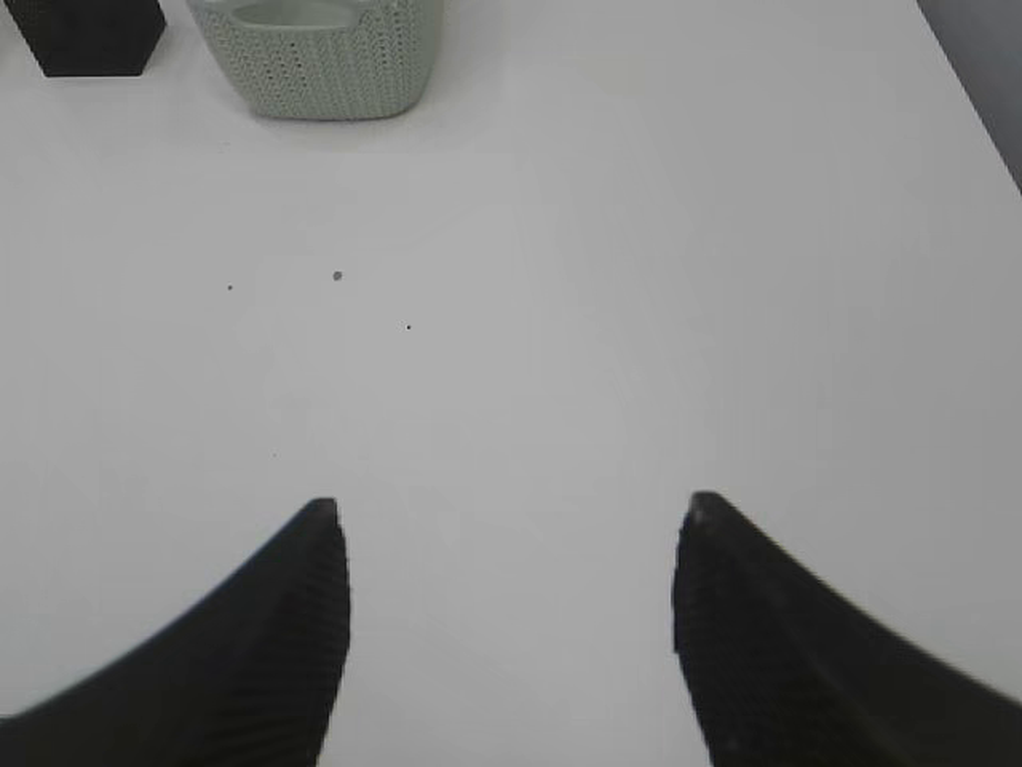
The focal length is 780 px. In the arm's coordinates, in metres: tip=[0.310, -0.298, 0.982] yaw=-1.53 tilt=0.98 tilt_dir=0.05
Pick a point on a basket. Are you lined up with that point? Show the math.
Basket: pixel (321, 58)
Going straight down, the gripper lands at: (505, 713)
Error right in the image ≈ -0.107 m
Error up in the image ≈ 0.369 m
Image right, in the arm's axes = (cos(yaw), sin(yaw)) = (cos(-1.53), sin(-1.53)) = (0.041, -0.999)
Image up, in the arm's axes = (-sin(yaw), cos(yaw)) = (0.999, 0.041)
Move = error right × image right + error up × image up = -0.107 × (0.041, -0.999) + 0.369 × (0.999, 0.041) = (0.364, 0.122) m
Goal = tip + move = (0.310, -0.298) + (0.364, 0.122) = (0.674, -0.176) m
Distance to move = √(0.364² + 0.122²) = 0.384 m
Lined up (within 0.02 m)? 0.384 ≥ 0.02, so no
